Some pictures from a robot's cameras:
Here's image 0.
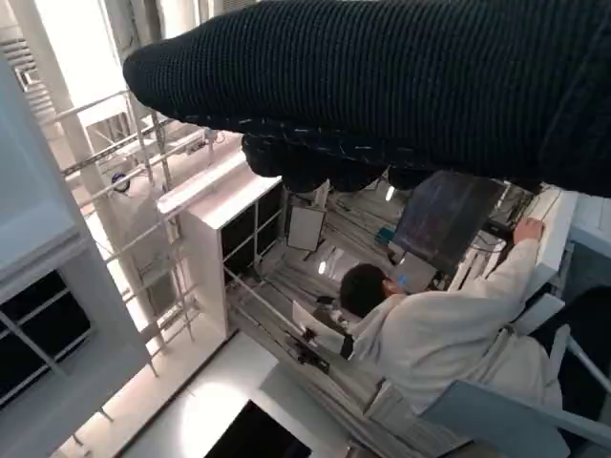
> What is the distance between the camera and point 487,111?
Approximately 5.6 cm.
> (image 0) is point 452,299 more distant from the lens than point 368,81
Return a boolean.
True
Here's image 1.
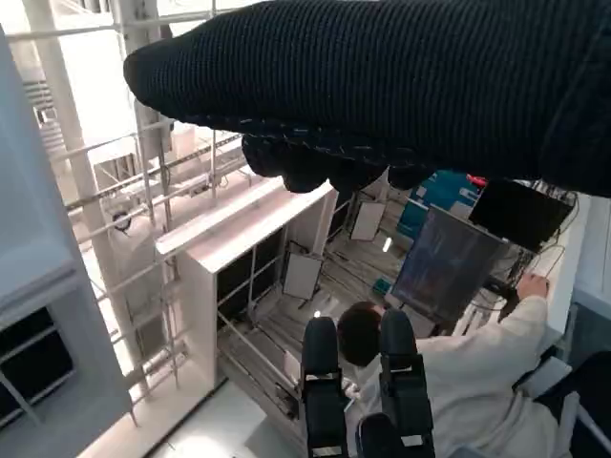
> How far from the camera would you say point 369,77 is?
Approximately 6.4 cm.
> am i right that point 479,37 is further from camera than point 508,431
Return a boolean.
False
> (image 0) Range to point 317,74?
Approximately 6.5 cm.
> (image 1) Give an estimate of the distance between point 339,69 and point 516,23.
Approximately 2.7 cm.
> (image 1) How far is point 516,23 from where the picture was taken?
Approximately 5.4 cm.
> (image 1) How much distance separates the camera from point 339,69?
Approximately 6.5 cm.
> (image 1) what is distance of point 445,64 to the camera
Approximately 5.9 cm.
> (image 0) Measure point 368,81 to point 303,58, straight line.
Approximately 1.2 cm.
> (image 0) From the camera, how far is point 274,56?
Approximately 6.8 cm.
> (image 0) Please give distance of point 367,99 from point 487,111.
Approximately 1.9 cm.
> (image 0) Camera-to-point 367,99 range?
Approximately 6.4 cm.
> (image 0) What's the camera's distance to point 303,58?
Approximately 6.5 cm.
